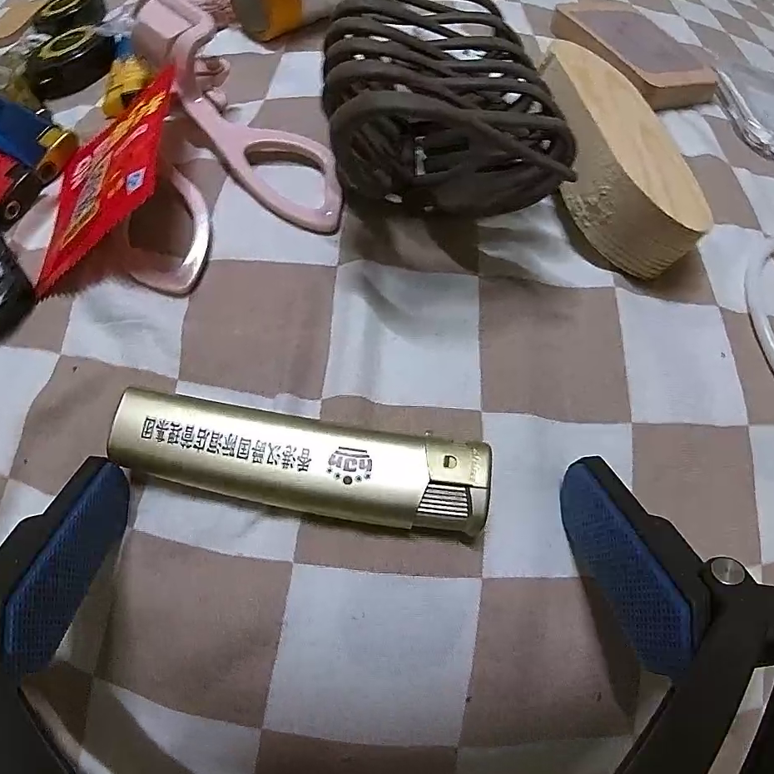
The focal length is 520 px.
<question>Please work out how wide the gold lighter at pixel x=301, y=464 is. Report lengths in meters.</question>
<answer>around 0.02 meters</answer>
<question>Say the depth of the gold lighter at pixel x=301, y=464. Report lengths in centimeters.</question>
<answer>around 10 centimeters</answer>
